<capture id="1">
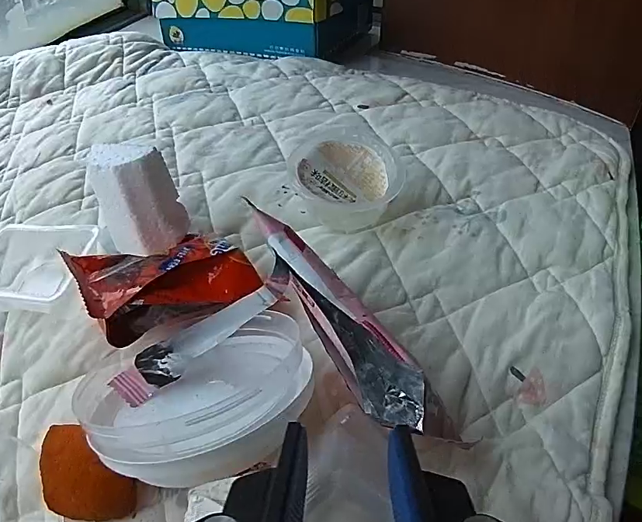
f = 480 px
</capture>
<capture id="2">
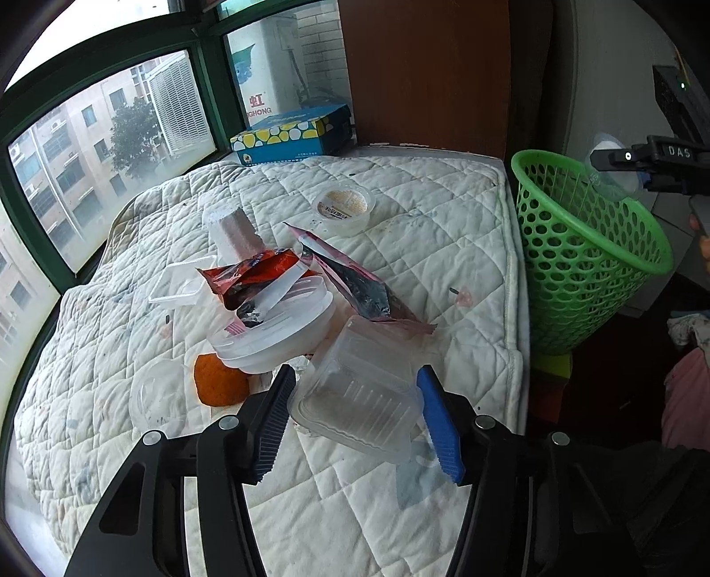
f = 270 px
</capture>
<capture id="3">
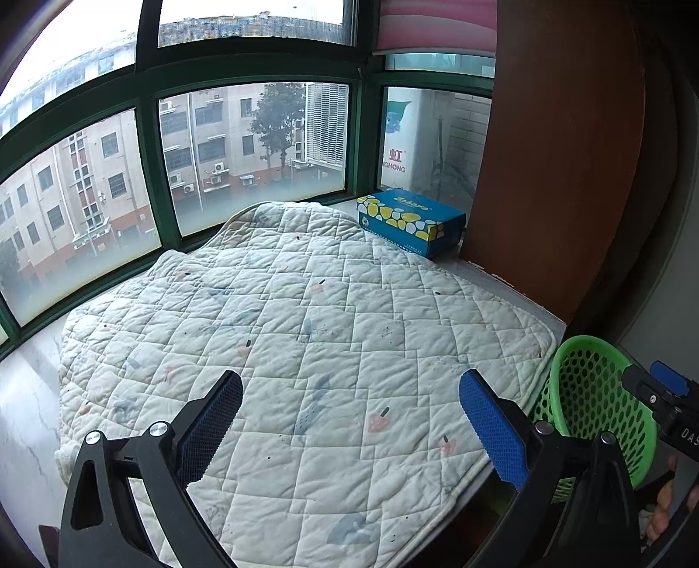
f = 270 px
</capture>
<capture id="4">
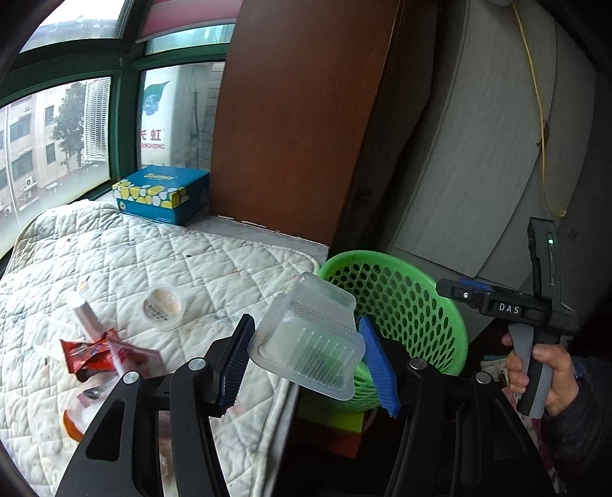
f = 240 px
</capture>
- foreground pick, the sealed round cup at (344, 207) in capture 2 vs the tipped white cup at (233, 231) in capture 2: tipped white cup
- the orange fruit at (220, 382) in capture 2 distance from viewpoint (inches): 7.1
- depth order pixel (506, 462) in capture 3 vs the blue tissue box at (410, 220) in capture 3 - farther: blue tissue box at (410, 220) in capture 3
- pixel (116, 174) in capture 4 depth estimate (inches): 23.0
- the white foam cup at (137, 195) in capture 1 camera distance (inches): 9.3
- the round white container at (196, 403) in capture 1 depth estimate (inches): 6.6
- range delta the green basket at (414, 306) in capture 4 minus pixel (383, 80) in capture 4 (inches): 5.0
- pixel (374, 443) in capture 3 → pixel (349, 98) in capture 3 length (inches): 35.0
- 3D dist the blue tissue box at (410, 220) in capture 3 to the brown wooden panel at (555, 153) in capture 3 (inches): 13.2
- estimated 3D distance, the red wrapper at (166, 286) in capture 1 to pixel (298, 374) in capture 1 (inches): 3.4
